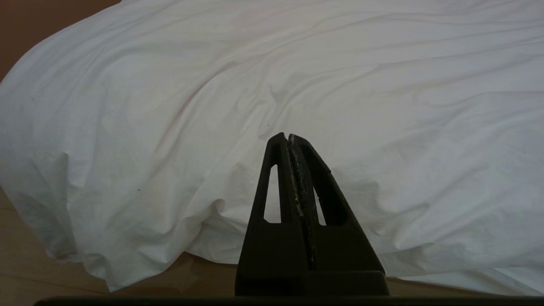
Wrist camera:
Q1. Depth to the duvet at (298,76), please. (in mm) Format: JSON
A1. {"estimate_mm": 377}

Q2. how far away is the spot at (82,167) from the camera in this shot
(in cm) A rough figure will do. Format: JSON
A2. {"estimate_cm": 35}

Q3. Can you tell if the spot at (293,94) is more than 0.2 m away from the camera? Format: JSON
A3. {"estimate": true}

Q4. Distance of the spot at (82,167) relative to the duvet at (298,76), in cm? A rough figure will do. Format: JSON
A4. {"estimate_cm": 30}

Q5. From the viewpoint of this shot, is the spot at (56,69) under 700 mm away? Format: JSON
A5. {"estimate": true}

